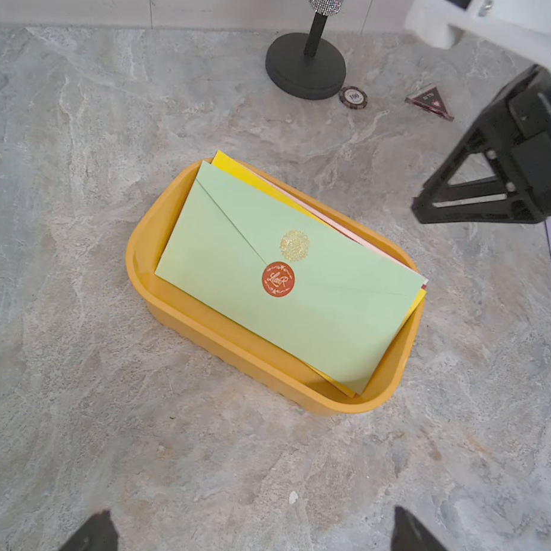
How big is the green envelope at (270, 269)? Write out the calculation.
Real size: about 21.1 cm
Opposite edges: (177, 219), (393, 336)
Size in the image = sqrt((393 - 177)^2 + (336 - 219)^2) = 246 px
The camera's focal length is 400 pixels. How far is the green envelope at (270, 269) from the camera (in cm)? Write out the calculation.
Depth = focal length * real size / size in the image = 400 * 21.1 / 246 = 34.3 cm
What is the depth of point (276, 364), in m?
0.36
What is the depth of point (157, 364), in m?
0.34
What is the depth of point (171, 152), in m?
0.44
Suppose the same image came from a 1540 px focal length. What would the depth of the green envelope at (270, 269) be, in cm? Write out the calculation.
Depth = focal length * real size / size in the image = 1540 * 21.1 / 246 = 132.1 cm
